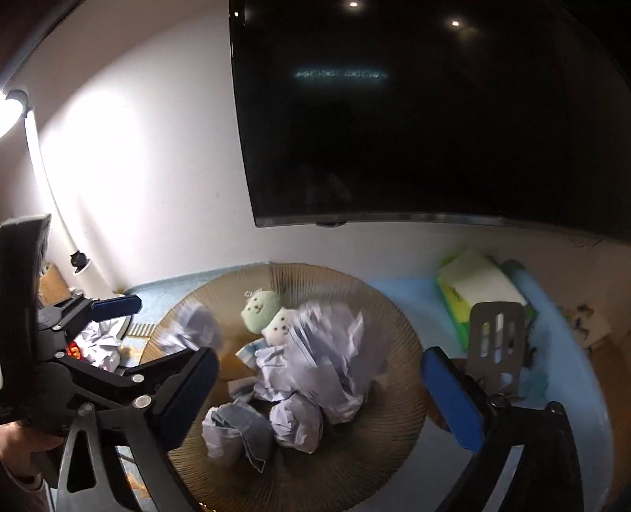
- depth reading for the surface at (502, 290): 9.3 inches
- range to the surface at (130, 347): 10.7 inches
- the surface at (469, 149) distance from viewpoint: 5.1 inches
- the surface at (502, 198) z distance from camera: 5.9 inches
